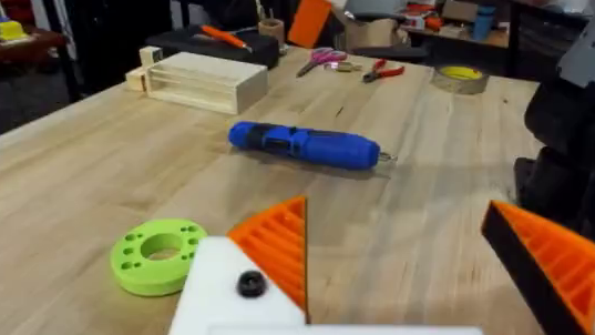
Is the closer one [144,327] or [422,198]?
[144,327]

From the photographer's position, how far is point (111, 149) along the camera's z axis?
565 millimetres

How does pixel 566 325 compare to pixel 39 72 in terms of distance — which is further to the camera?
pixel 39 72

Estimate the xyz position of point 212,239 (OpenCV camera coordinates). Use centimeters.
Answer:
(-3.3, 2.8, 15.7)

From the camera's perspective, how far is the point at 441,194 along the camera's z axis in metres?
0.492

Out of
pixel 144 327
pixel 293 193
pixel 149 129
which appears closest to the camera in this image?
pixel 144 327

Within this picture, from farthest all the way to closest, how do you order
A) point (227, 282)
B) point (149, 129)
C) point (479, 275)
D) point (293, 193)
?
1. point (149, 129)
2. point (293, 193)
3. point (479, 275)
4. point (227, 282)

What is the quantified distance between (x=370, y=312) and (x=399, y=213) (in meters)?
0.149

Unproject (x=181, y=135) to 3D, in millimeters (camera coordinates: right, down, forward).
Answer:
(-173, -47, 603)

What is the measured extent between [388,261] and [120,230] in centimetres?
27.7

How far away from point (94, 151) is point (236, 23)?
46.53 inches

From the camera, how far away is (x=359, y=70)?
89.7 cm

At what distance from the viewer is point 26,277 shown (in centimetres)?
36.1

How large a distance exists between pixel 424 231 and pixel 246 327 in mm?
363

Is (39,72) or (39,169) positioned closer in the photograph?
(39,169)

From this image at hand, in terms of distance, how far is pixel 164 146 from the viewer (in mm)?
575

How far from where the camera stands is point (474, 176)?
1.739ft

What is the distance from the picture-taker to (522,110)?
2.394ft

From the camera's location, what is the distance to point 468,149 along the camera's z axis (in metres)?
0.596

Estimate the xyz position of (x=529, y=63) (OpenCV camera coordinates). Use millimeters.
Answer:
(869, -388, 1519)

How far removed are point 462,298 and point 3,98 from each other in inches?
134.61

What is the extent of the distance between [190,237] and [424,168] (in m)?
0.326

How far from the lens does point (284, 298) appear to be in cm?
13.1
